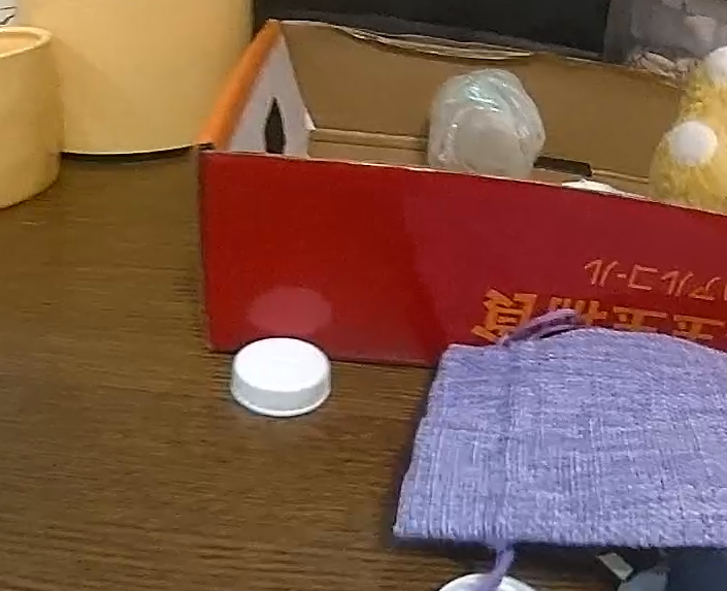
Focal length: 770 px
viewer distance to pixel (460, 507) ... 16.8 centimetres
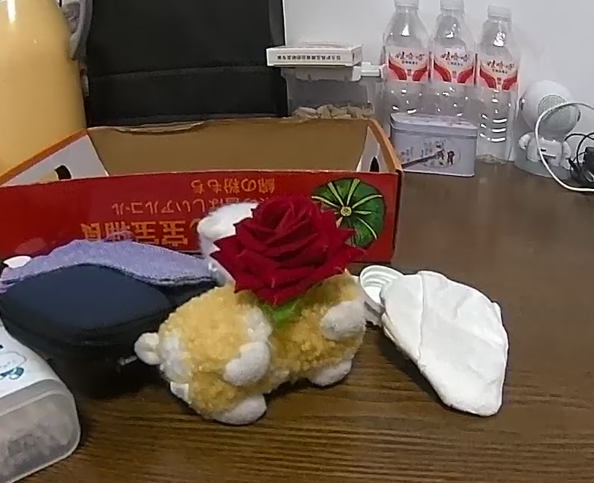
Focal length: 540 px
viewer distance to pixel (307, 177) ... 37.2 centimetres
